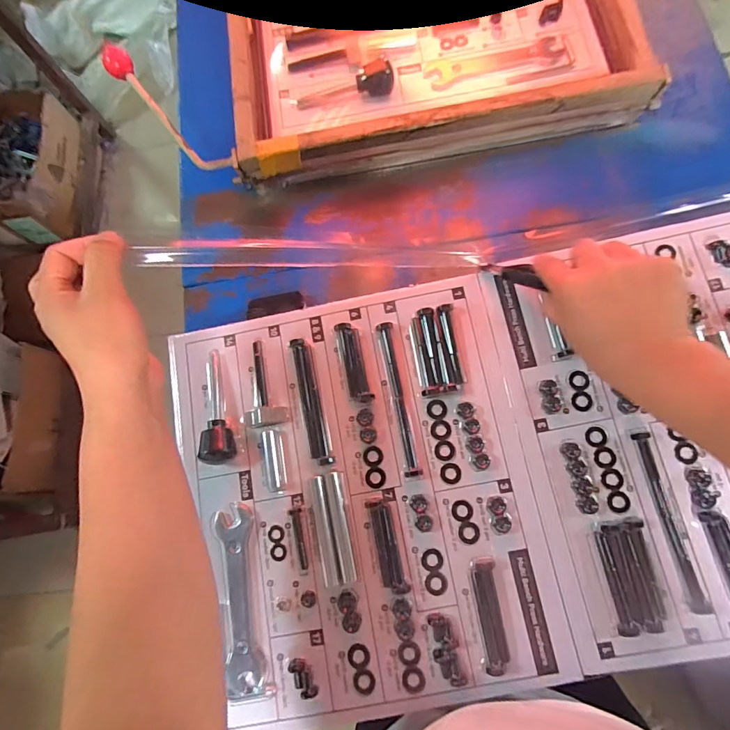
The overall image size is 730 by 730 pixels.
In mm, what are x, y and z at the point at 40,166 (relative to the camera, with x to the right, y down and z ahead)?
(-1219, -746, 1577)

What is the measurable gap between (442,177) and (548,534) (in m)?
0.411

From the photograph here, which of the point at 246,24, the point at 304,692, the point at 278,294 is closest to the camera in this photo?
the point at 304,692

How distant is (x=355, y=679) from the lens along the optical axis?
377mm

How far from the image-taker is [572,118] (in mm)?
483

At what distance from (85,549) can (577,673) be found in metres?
0.405

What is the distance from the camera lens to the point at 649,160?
0.495 m

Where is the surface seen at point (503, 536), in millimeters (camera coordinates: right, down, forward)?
(129, 160, 392)

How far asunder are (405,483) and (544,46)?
1.769 feet

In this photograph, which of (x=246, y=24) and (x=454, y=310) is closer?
(x=454, y=310)

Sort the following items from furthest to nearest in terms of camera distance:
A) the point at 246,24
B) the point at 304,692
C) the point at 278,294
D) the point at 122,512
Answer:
1. the point at 246,24
2. the point at 278,294
3. the point at 304,692
4. the point at 122,512

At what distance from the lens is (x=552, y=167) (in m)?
0.500

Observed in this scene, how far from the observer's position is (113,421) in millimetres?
283

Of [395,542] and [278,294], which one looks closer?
[395,542]

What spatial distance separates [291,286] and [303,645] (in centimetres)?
36.7

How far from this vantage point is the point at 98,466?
10.98 inches

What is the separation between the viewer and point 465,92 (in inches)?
20.00

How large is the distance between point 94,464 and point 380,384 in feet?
0.825

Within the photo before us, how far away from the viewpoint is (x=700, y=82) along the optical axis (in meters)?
0.522

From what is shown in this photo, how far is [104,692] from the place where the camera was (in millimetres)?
250

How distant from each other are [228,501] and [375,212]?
1.208 ft

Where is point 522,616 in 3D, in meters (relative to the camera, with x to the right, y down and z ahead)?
(0.141, 0.226, 0.378)
